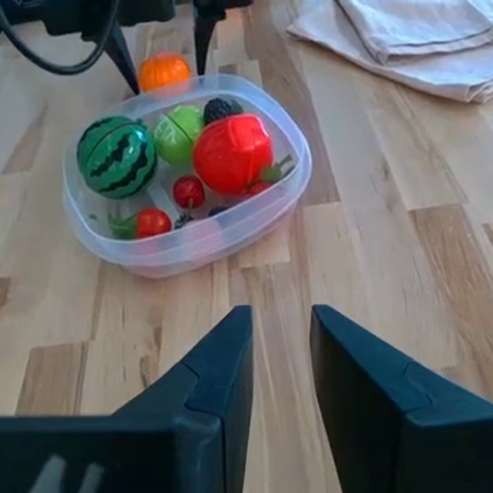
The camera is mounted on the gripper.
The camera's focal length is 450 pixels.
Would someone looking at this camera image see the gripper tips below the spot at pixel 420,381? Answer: no
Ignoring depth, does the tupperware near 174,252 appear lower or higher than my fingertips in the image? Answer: higher
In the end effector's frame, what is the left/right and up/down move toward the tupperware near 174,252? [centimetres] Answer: 5.4 left and 3.9 down
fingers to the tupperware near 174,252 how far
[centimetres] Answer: 16.6
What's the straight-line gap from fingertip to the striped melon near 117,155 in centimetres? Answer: 23.0
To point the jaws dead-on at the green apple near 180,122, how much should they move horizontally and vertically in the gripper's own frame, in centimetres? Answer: 6.0 left and 2.8 up
